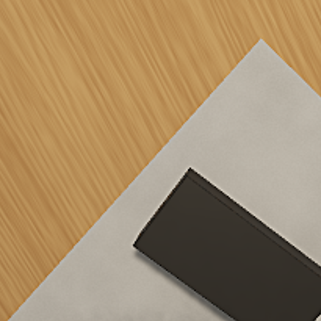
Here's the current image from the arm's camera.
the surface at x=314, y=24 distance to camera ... 10 in
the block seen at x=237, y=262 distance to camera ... 10 in
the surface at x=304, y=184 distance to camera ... 11 in
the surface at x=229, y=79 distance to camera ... 11 in
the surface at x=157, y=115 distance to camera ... 11 in
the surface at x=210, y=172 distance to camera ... 11 in
